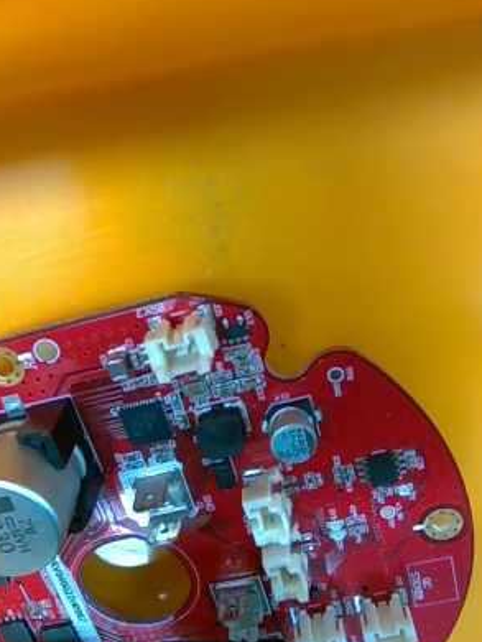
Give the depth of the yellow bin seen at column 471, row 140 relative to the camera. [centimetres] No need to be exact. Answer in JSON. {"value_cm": 10}
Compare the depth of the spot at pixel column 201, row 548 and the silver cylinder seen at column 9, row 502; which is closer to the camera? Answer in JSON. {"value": "silver cylinder seen at column 9, row 502"}
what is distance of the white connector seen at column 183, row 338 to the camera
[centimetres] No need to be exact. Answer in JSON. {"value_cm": 9}
